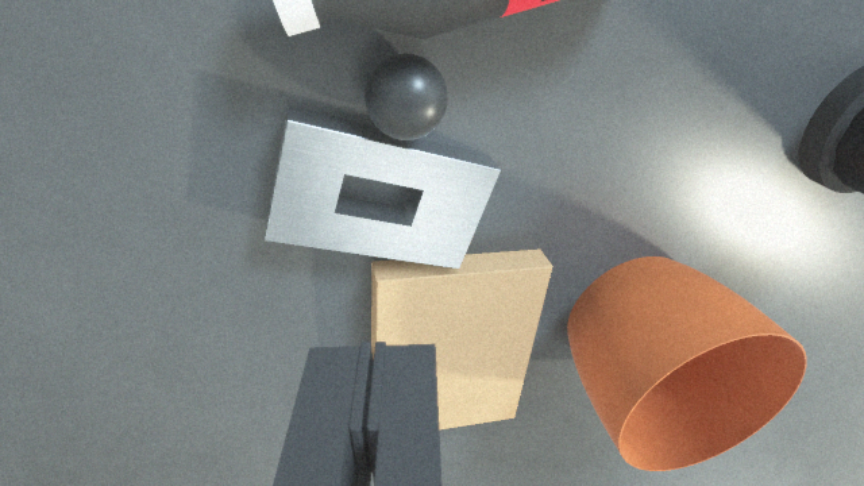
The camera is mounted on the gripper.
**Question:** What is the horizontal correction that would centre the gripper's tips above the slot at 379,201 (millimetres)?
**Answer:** 56

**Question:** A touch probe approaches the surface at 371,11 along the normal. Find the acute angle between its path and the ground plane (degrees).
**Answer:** 46

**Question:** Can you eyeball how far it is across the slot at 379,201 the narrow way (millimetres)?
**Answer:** 23

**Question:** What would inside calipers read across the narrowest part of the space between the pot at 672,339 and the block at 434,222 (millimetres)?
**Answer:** 109

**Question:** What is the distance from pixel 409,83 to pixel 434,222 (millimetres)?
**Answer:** 84

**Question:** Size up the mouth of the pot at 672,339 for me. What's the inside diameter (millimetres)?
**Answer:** 127

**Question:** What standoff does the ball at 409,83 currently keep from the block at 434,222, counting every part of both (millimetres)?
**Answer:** 4

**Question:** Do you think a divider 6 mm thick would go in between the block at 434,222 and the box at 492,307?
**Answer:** No.

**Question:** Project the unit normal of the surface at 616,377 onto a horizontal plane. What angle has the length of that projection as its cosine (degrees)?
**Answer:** 1

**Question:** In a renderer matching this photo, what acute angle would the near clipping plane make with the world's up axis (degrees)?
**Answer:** 54

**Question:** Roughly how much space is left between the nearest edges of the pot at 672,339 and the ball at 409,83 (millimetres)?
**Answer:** 178

